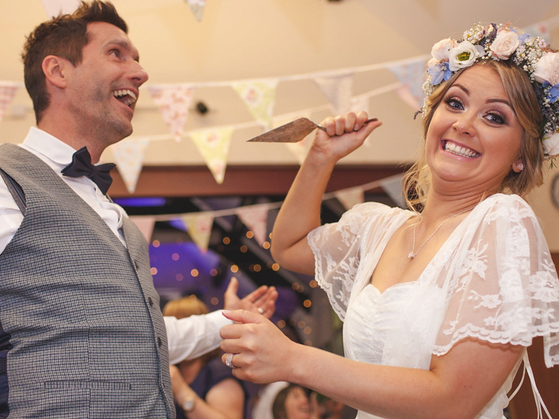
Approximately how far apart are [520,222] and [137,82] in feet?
4.20

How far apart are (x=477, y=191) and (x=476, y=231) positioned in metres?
0.21

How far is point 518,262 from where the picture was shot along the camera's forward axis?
1235 millimetres

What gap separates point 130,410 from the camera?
4.60 ft

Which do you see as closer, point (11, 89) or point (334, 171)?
point (11, 89)

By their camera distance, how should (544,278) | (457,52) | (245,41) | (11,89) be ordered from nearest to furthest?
(544,278), (457,52), (11,89), (245,41)

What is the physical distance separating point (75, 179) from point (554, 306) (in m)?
1.28

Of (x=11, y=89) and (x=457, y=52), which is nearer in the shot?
(x=457, y=52)

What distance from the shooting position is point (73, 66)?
1917mm

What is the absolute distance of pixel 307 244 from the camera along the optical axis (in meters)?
1.81

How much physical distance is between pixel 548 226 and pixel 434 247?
363cm

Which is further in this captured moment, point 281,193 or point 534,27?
point 281,193

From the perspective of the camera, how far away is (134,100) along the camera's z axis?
2012mm

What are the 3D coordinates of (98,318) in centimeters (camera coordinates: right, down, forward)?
(-42, 25, 142)

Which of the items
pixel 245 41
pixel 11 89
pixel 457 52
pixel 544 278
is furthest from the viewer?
pixel 245 41

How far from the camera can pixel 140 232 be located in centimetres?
189

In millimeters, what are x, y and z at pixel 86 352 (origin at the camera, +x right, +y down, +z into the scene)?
(-439, 325, 1385)

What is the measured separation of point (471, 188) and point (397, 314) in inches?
15.0

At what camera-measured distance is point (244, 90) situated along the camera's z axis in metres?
3.38

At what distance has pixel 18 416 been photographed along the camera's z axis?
1.31 meters

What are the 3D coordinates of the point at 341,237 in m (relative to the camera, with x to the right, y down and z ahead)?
(0.18, 0.08, 1.77)

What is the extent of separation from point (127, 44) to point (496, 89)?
1.20 meters

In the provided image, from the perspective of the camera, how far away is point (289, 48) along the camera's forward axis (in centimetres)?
440
